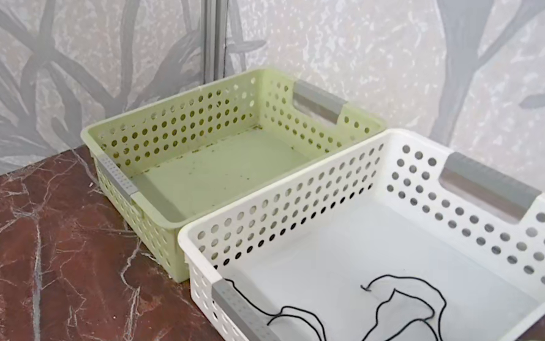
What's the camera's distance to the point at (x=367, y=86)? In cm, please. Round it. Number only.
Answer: 60
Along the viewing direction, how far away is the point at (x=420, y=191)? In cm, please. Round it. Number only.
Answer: 51
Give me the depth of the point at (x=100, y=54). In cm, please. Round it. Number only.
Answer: 63
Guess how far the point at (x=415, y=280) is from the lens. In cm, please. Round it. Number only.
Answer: 45
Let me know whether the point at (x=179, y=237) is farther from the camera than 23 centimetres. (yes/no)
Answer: Yes.
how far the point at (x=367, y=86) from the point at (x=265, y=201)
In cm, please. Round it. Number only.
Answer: 26
